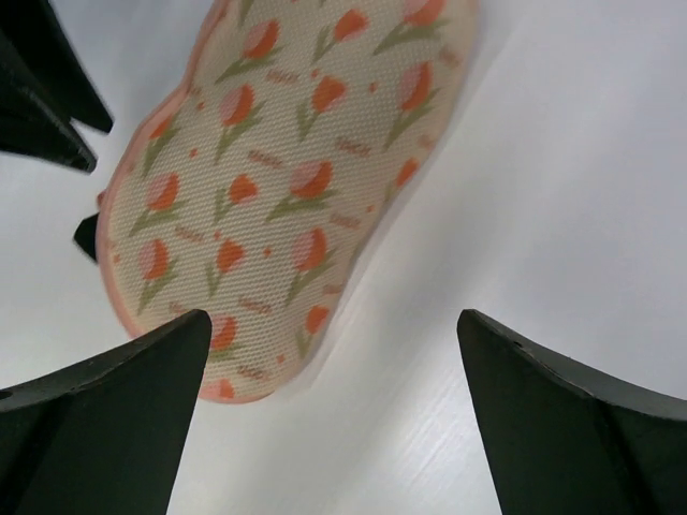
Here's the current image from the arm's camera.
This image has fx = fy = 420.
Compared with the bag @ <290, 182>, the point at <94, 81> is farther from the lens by 3.6 in.
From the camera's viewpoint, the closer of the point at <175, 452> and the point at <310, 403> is the point at <175, 452>.
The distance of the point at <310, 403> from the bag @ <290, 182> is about 6.4 in.
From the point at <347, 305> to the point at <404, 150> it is 4.5 in.
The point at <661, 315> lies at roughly 10.2 in from the camera.
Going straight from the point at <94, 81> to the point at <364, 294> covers 11.3 in.
